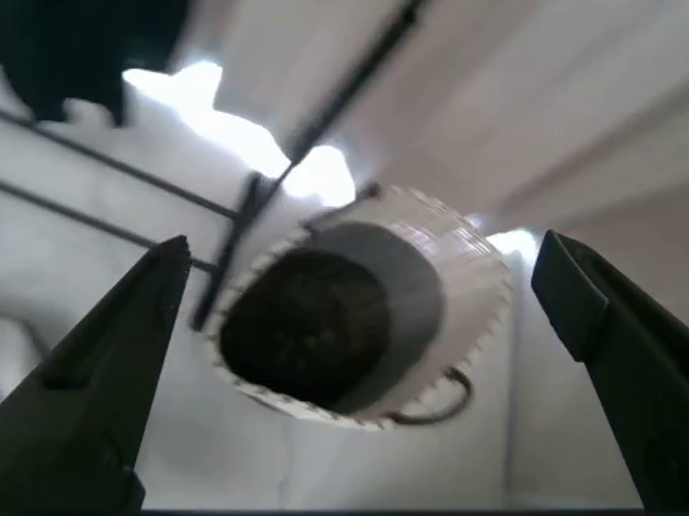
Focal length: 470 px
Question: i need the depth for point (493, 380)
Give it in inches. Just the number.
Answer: 52.4

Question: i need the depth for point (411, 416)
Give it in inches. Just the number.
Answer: 25.1

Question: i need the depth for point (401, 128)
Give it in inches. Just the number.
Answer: 40.6

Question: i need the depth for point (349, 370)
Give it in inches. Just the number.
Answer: 41.0

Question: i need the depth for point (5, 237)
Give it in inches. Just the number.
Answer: 33.6

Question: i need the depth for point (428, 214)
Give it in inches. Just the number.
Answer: 31.7

